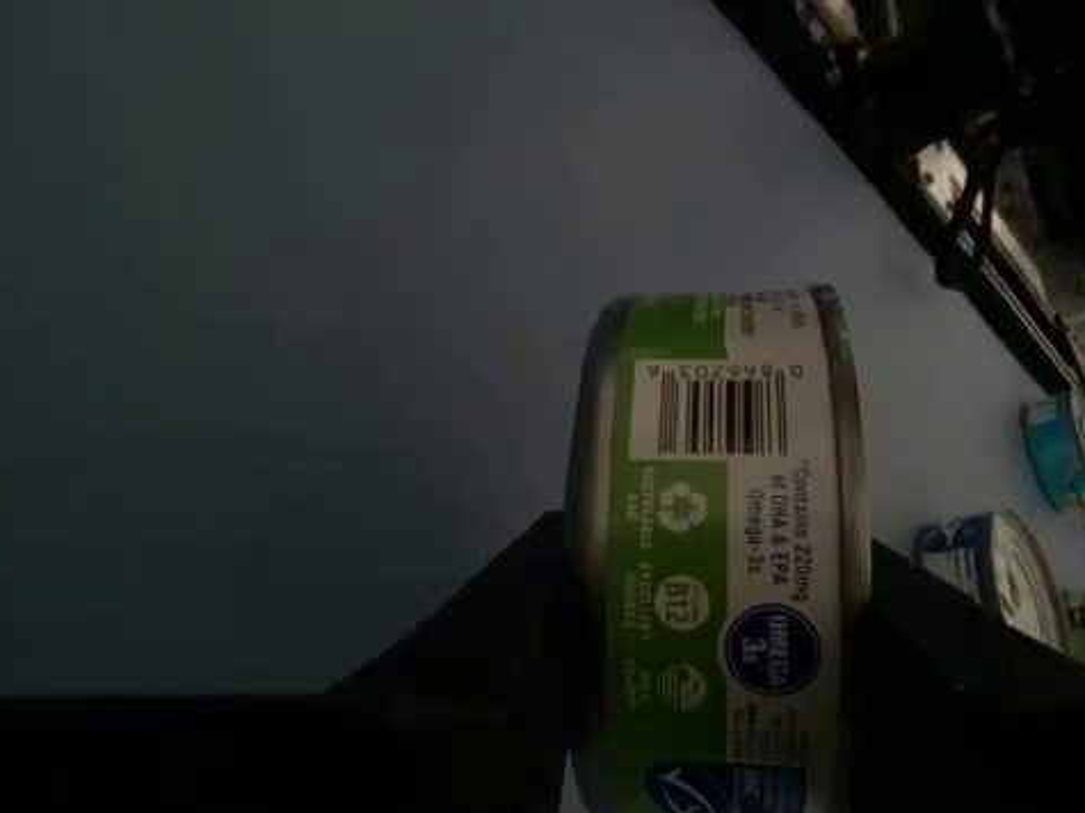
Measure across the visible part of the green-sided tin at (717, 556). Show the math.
Physical size: about 3.3 cm
Endpoints: (575, 560), (868, 552)
Apparent size = sqrt((868 - 575)^2 + (560 - 552)^2) = 293 px
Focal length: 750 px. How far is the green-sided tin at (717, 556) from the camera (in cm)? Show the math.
Distance = focal length * physical size / apparent size = 750 * 3.3 / 293 = 8.4 cm
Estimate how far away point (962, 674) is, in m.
0.061
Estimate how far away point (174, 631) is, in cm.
11.3
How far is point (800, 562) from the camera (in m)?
0.082
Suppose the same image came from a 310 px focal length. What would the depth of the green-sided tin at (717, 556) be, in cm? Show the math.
Distance = focal length * physical size / apparent size = 310 * 3.3 / 293 = 3.5 cm
